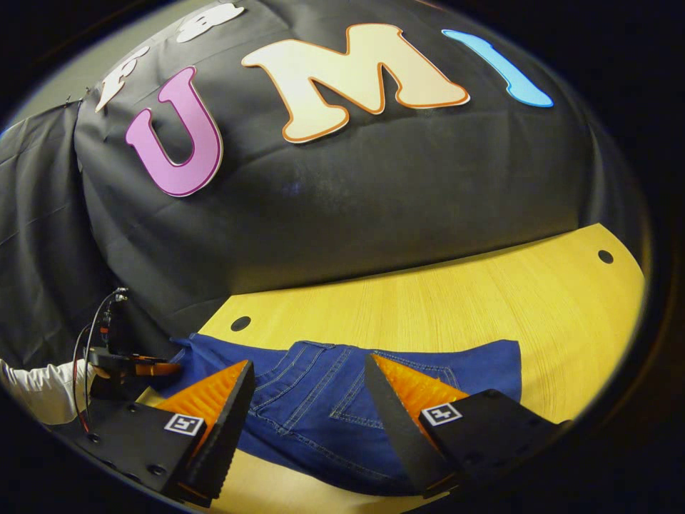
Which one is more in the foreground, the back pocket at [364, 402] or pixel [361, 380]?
back pocket at [364, 402]

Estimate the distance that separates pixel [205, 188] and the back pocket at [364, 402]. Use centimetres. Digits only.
50.1

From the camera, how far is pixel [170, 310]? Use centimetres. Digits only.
61.8

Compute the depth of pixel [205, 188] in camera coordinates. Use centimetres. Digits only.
39.2

